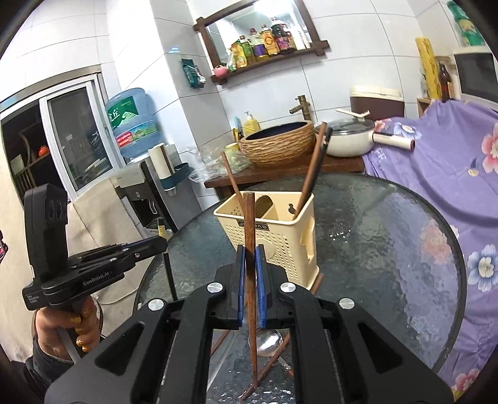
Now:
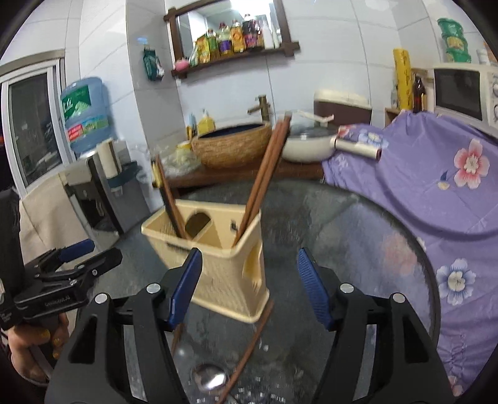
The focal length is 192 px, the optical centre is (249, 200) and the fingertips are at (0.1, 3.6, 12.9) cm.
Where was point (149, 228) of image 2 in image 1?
[220, 212]
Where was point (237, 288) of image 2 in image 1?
[296, 255]
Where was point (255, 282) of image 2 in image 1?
[308, 255]
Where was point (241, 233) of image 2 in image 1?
[299, 210]
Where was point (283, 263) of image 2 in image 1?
[331, 244]
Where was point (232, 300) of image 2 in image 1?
[290, 266]
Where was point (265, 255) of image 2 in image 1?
[314, 238]
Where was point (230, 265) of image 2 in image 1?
[291, 232]
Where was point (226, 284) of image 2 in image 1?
[286, 252]
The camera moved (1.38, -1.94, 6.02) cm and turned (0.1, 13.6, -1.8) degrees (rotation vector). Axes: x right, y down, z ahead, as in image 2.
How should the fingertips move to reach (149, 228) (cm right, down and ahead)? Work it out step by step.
Same point in image 1: (220, 212)
Lens distortion: too large to triangulate
Estimated depth: about 22.8 cm
Right of the camera: about -13.1 cm
Down from the camera: about 3.7 cm
From the fingertips = (right, down, depth) - fingertips = (-13.1, 3.7, 22.8) - (0.1, 3.6, 12.9) = (-13.2, 0.1, 9.9) cm
Would closing now pinch that exact spot? no
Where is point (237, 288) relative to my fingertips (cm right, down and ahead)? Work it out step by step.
Same point in image 1: (296, 255)
Lens distortion: too large to triangulate
Estimated depth: about 19.2 cm
Right of the camera: about -1.2 cm
Down from the camera: about 9.5 cm
From the fingertips = (right, down, depth) - fingertips = (-1.2, 9.5, 19.2) - (0.1, 3.6, 12.9) = (-1.3, 5.9, 6.3) cm
Would closing now pinch that exact spot? no
